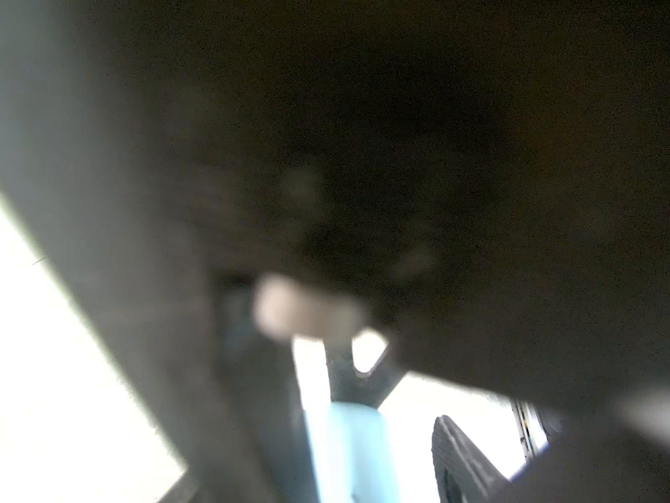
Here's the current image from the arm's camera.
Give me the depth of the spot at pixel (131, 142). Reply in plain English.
Along the camera's viewing axis, the spot at pixel (131, 142) is 2 cm out.
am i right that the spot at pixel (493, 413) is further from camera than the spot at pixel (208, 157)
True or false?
true
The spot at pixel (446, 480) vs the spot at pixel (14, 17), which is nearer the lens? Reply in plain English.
In the depth comparison of the spot at pixel (446, 480) and the spot at pixel (14, 17), the closer one is the spot at pixel (14, 17).
